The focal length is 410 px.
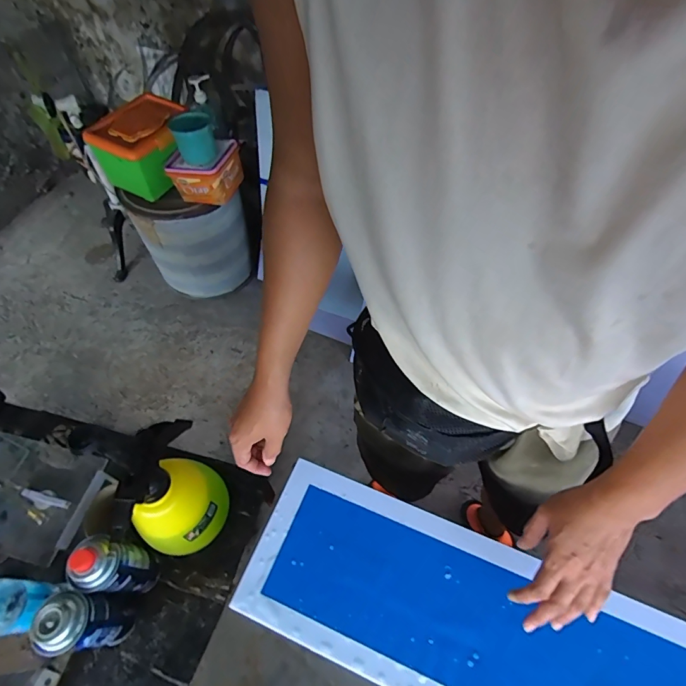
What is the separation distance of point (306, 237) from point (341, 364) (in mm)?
1087

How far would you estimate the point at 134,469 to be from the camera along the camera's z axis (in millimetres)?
507

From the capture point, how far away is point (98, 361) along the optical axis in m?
1.544

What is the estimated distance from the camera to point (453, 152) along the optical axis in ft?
0.801

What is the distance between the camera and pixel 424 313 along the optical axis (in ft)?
1.181

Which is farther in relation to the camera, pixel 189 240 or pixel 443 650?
pixel 189 240

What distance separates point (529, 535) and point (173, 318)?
152.2 cm

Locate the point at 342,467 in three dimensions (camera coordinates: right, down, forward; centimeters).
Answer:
(-0.1, 40.9, 133.8)

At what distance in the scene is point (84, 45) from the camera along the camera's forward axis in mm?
1861

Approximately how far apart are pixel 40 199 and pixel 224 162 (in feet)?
4.333

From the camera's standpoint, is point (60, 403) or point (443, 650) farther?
point (60, 403)

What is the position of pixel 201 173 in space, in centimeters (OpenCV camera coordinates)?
(-43.0, -51.6, 124.3)

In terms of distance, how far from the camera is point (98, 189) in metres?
2.054

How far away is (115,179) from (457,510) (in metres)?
1.531

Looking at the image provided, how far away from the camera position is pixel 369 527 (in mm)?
557

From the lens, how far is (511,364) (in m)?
0.364

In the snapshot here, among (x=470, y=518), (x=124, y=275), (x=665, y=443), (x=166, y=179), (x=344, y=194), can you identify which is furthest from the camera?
(x=124, y=275)

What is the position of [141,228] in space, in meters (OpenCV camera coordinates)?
(-0.683, -0.386, 1.382)

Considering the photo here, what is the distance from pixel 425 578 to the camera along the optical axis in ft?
1.735

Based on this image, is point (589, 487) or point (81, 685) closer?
point (589, 487)

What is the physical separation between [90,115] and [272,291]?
2187 millimetres

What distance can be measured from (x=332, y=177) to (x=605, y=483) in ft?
1.364

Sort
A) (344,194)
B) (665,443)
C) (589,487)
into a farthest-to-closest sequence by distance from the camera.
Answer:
(589,487) → (665,443) → (344,194)
